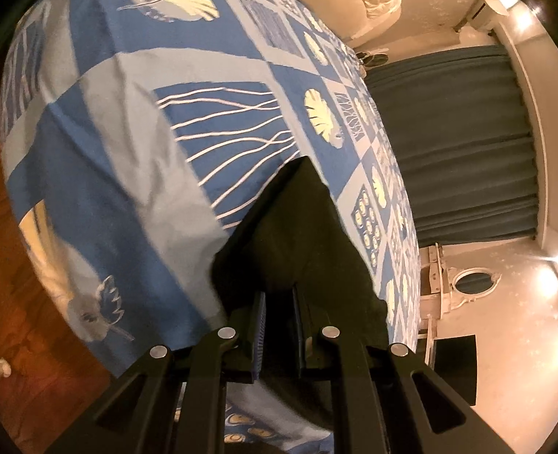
What's the distance from my viewpoint to the spot at (368, 77) (cm)?

232.0

checking depth order, the spot at (335, 156) or the spot at (350, 132) nearer the camera?

spot at (335, 156)

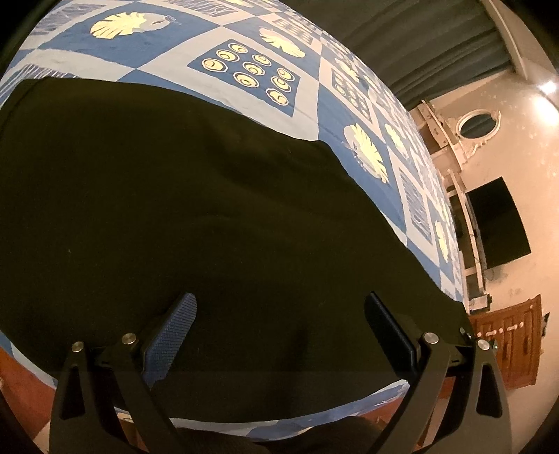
What's the distance from my viewpoint to the spot at (418, 123) (cm)?

222.8

checking depth order, the spot at (406, 147) or the spot at (382, 189) nearer the camera?

spot at (382, 189)

